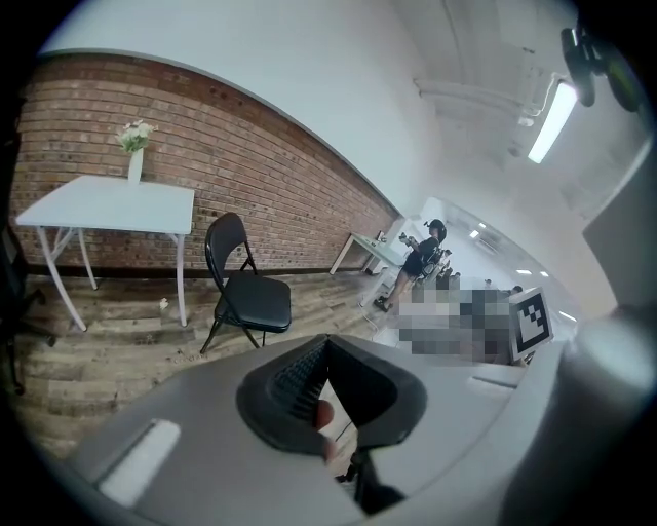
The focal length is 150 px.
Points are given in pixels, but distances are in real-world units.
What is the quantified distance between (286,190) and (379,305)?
1982 millimetres

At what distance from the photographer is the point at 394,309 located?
219.6 centimetres

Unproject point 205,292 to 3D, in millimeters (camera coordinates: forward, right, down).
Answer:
(1044, -1002, 265)

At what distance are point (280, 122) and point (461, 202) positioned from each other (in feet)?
10.377

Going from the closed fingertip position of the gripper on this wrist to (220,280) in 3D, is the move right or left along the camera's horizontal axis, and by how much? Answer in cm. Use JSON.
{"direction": "left", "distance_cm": 41.7}

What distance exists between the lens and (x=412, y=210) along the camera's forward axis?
2813 mm

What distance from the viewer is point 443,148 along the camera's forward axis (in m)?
2.245

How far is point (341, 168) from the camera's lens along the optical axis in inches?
56.11

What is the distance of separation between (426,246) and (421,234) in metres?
1.311

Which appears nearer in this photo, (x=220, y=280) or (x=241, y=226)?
(x=220, y=280)

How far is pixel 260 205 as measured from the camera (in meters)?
1.151

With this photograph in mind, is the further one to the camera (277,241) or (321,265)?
(321,265)

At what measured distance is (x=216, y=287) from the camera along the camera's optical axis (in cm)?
114.6

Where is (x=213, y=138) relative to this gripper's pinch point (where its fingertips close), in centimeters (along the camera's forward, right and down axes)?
(54.7, -71.3, -78.9)

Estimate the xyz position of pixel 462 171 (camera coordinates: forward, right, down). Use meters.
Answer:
(2.186, 2.551, -1.706)

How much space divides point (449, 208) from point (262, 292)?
3.491 metres

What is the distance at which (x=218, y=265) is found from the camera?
0.498 meters

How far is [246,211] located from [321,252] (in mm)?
1123

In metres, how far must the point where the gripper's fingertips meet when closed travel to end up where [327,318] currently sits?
1.538

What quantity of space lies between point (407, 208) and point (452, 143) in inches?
64.35

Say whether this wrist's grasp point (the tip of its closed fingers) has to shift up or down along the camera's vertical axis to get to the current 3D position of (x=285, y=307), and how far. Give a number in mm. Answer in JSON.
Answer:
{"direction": "down", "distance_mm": 222}

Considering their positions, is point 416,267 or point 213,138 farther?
point 416,267

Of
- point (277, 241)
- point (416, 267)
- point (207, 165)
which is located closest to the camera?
point (207, 165)

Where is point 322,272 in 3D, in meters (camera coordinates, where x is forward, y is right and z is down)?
(2.344, -0.104, 0.200)

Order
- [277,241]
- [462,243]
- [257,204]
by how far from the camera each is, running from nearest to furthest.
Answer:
[257,204], [277,241], [462,243]

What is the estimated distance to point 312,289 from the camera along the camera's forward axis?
1861 mm

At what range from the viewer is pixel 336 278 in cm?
240.0
